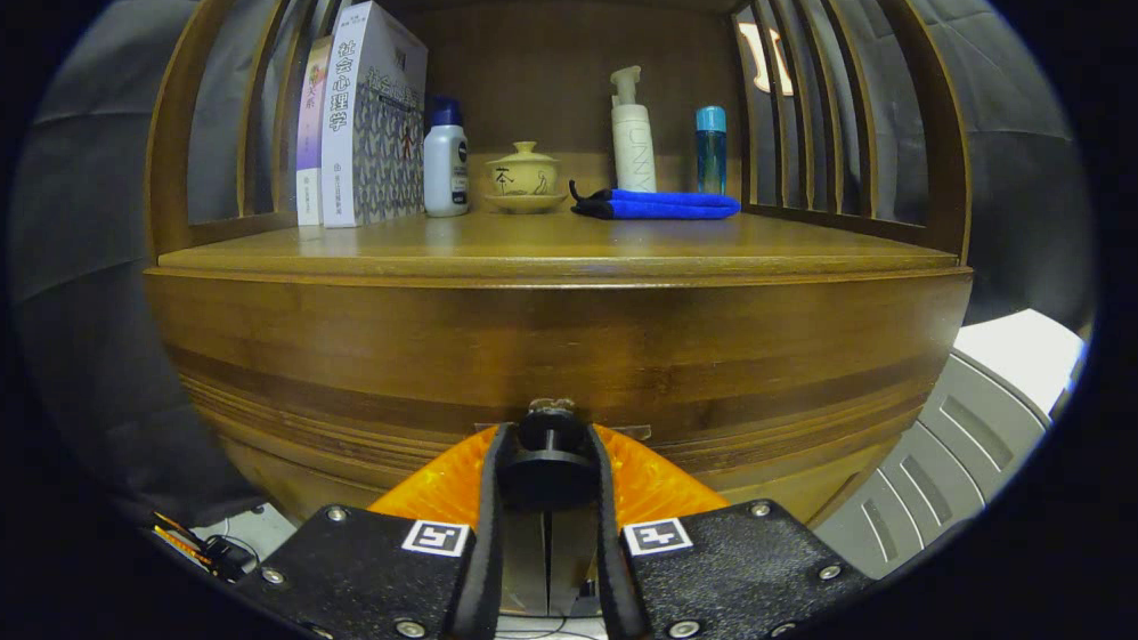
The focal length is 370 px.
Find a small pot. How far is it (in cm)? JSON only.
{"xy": [521, 172], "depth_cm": 34.7}
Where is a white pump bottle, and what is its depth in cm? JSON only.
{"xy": [628, 115], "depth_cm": 36.9}
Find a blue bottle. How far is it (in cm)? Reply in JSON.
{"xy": [709, 115], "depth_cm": 34.8}
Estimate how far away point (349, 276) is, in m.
0.14
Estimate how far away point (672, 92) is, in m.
0.42
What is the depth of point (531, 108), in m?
0.44
